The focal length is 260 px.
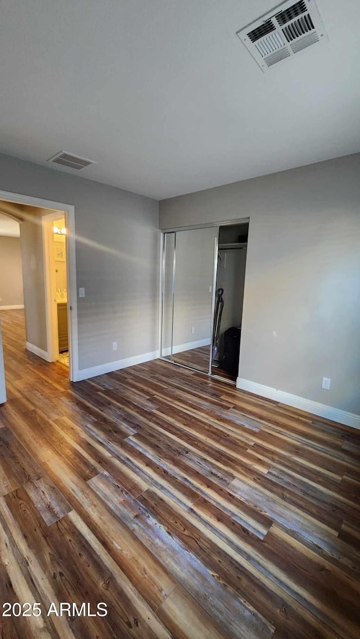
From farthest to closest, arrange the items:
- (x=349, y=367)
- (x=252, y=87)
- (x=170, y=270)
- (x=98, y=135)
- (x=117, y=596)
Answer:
(x=170, y=270)
(x=349, y=367)
(x=98, y=135)
(x=252, y=87)
(x=117, y=596)

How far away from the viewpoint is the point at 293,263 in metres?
2.97

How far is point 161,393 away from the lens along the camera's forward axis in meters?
3.35

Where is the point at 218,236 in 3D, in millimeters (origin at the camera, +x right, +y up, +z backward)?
(546, 1179, -3707)

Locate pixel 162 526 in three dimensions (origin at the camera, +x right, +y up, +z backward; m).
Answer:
(-0.10, -1.25, -1.58)

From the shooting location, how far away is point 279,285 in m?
3.10

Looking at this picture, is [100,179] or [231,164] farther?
[100,179]

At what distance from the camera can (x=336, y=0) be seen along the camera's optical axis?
3.71ft

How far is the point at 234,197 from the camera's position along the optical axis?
3.39 meters

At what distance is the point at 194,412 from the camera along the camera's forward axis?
2910 mm

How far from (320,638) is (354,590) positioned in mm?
331

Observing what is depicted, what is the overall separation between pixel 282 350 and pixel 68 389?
2711mm

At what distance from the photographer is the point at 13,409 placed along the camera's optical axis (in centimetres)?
284

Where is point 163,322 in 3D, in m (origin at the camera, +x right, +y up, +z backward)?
(-0.30, -0.06, -4.75)

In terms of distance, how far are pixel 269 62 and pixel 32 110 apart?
1661mm

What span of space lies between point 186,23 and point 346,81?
40.8 inches

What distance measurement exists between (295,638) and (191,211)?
13.4 feet

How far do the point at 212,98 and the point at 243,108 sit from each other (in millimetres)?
247

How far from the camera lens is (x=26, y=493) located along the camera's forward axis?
177 cm

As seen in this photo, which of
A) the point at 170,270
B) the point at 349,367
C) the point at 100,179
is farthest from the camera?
the point at 170,270

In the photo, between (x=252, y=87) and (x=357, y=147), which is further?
(x=357, y=147)

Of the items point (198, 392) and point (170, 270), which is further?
point (170, 270)

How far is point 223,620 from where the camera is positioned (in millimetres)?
1161
